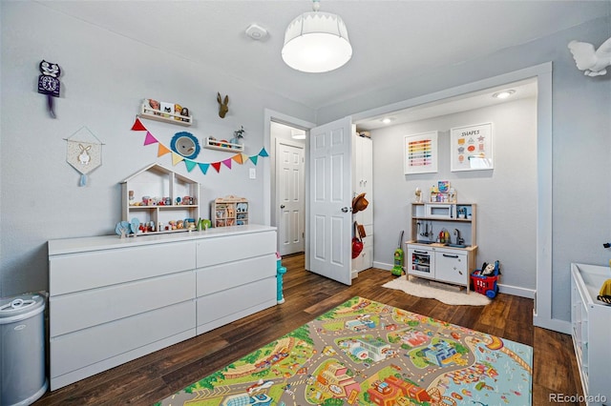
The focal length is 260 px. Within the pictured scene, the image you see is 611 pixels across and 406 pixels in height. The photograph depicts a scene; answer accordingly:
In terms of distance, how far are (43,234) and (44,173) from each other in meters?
0.45

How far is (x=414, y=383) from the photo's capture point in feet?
5.36

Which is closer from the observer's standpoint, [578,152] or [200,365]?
[200,365]

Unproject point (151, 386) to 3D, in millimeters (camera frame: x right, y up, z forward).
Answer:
(-966, -1151, 1623)

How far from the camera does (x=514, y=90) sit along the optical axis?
2.91 meters

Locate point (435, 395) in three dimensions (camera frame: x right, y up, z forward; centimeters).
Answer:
(77, -114, 153)

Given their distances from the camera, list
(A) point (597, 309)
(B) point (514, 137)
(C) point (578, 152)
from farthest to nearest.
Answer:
(B) point (514, 137) > (C) point (578, 152) > (A) point (597, 309)

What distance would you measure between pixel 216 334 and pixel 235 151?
1.93 metres

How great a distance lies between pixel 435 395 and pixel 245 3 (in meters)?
2.89

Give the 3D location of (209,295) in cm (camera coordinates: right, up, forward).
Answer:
(-85, -83, 231)

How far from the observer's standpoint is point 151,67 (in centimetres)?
244

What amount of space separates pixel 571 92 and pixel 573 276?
5.01 ft

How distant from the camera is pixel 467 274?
10.4 ft

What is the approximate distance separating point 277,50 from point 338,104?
1.57 meters

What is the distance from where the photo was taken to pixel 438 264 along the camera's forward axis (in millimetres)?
3393

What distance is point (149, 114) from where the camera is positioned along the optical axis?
7.68 ft

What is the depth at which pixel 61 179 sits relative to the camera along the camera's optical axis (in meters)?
1.99

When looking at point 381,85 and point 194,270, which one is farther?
point 381,85

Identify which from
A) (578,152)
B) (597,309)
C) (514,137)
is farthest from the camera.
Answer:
(514,137)

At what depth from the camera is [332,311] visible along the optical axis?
270cm

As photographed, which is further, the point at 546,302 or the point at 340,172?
the point at 340,172

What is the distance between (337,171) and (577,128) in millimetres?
2339

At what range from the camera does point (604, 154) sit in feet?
6.77
